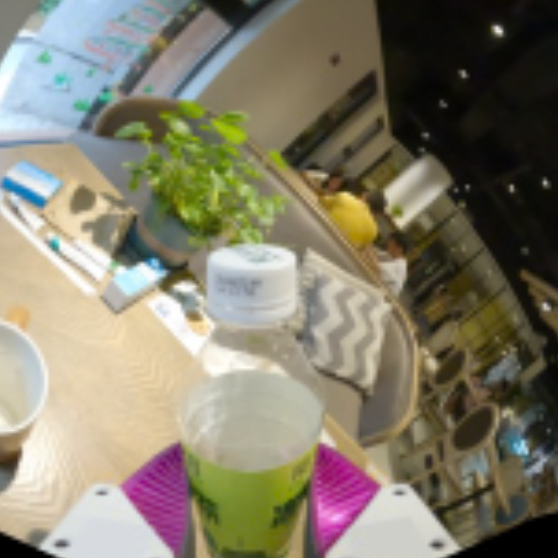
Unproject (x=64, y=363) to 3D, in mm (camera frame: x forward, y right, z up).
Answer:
(309, -251, -94)

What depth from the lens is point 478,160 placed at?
3756 millimetres

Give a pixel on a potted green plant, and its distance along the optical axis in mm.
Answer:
(197, 171), 474 mm

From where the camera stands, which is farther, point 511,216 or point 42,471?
point 511,216

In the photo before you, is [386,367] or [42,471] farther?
[386,367]

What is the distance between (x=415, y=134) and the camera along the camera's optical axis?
5.005 m

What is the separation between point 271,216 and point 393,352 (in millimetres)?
1152

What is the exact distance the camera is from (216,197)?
1.528 ft

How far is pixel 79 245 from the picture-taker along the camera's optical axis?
0.440 m

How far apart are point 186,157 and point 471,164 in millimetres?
5020

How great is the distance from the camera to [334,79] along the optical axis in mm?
2687

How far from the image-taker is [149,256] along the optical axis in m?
0.525

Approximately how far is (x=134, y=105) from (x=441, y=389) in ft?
10.068

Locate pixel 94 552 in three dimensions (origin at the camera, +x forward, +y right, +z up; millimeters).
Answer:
(48, -46, -68)

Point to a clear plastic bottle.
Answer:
(249, 441)

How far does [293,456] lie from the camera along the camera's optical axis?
0.285ft

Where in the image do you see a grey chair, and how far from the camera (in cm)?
(397, 382), 127.4 cm

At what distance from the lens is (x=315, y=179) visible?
10.556 feet

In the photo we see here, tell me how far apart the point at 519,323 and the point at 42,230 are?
7.048 meters

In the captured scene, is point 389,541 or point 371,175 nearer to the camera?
point 389,541
